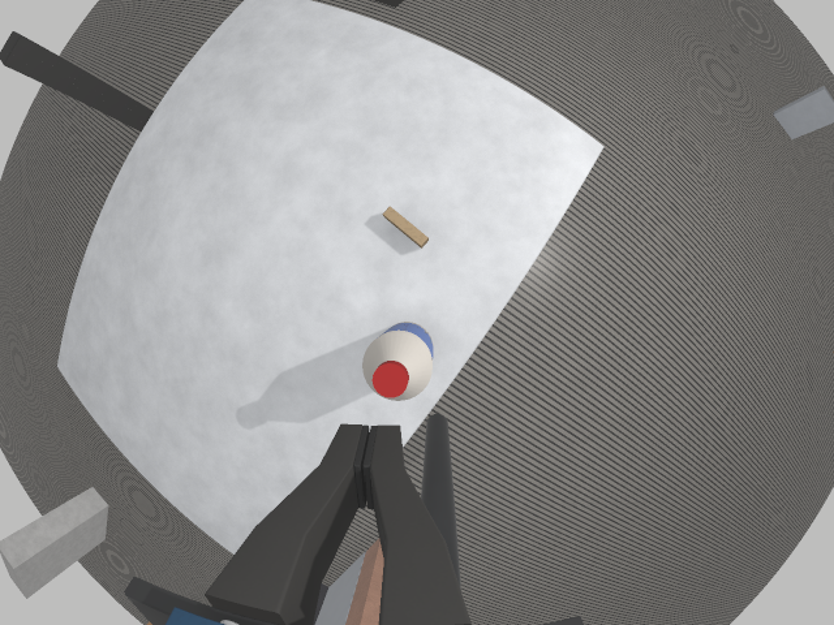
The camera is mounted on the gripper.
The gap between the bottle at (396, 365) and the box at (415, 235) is 98mm.
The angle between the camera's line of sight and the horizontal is 86°.
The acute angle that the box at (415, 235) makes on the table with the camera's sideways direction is 41°.
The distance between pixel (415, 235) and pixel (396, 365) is 201mm.
